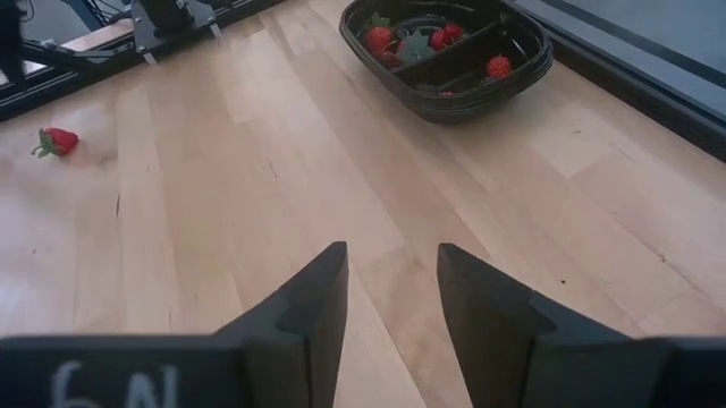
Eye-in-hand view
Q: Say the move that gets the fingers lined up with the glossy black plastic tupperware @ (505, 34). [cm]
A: Jog 13.5 cm to the right and 8.7 cm up.
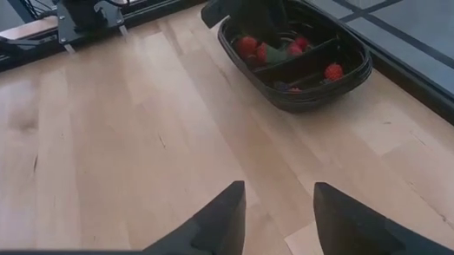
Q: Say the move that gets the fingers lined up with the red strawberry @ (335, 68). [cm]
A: Jog 10.0 cm to the right and 3.4 cm up.
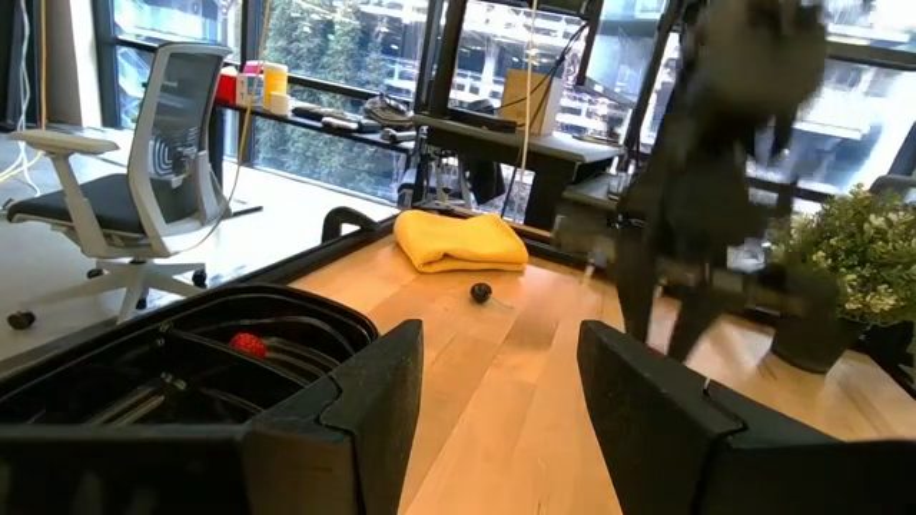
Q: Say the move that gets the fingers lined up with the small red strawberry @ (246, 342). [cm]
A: Jog 17.7 cm to the left and 12.5 cm down.
